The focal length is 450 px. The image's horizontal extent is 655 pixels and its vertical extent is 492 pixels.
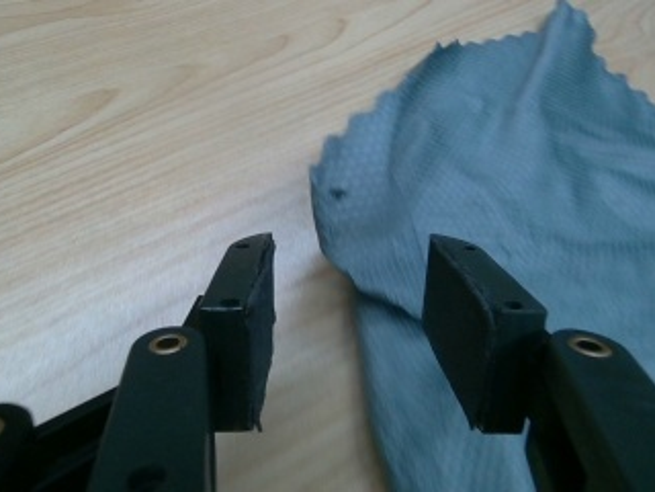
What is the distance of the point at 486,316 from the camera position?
74 mm

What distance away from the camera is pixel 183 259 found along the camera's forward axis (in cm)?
14.8

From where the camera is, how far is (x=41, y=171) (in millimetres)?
155

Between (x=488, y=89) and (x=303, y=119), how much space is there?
0.089 metres

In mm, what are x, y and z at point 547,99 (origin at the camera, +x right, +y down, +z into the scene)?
(102, -68, 211)

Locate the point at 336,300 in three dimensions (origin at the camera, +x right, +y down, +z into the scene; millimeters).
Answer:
(3, 18, 150)

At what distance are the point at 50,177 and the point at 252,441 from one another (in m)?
0.116

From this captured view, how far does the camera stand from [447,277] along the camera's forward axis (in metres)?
0.090

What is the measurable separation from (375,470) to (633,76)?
242mm

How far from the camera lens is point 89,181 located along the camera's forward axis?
0.511 feet

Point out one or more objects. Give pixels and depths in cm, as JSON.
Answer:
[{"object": "cloth", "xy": [539, 206], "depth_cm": 18.5}]

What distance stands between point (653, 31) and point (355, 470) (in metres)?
0.296

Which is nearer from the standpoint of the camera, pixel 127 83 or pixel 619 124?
pixel 127 83

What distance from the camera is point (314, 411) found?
0.132m

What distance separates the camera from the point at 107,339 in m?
0.131

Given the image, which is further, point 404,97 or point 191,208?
point 404,97

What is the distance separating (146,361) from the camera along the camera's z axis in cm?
6.3

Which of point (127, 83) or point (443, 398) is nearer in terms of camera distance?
point (443, 398)
